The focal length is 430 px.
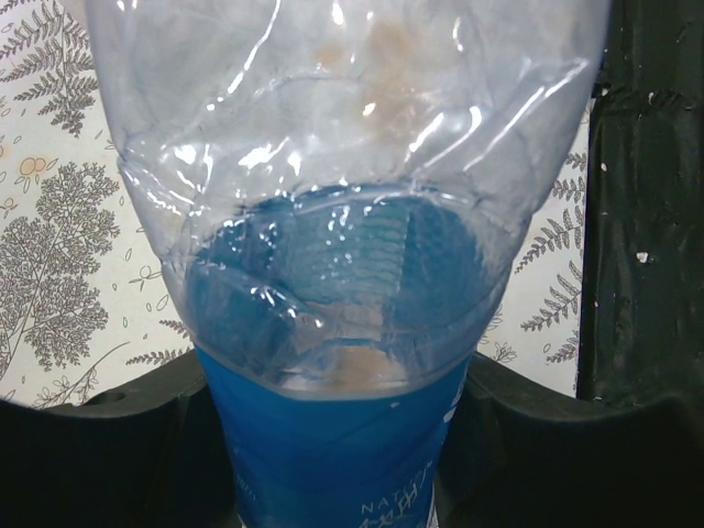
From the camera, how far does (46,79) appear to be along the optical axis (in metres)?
0.270

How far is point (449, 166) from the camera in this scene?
22.3cm

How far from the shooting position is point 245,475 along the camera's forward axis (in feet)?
0.278

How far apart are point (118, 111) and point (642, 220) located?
301 mm

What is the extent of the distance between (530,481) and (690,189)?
9.45 inches

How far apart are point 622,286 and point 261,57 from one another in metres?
0.228

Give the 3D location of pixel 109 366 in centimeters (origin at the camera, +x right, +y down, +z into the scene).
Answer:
(-12.7, 5.4, 23.3)

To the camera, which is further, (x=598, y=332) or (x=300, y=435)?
(x=598, y=332)

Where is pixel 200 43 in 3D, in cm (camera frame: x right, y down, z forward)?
(-7.9, -12.5, 23.8)

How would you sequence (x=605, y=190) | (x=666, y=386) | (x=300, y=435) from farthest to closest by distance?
(x=605, y=190) > (x=666, y=386) > (x=300, y=435)

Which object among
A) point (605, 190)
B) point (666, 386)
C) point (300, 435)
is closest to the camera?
point (300, 435)

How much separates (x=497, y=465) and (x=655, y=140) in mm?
242

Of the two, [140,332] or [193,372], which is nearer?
[193,372]

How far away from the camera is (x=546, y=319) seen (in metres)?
0.219

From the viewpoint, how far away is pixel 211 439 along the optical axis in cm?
8.5

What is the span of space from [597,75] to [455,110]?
89 mm

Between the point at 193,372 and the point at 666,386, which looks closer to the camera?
the point at 193,372

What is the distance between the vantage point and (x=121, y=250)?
0.803ft

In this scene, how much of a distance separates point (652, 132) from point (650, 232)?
0.188 ft

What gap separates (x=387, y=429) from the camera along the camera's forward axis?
7.1cm

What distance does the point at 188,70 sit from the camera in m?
0.239

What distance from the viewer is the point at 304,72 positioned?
0.233m

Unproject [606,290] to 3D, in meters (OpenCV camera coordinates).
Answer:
(0.137, 0.012, 0.223)
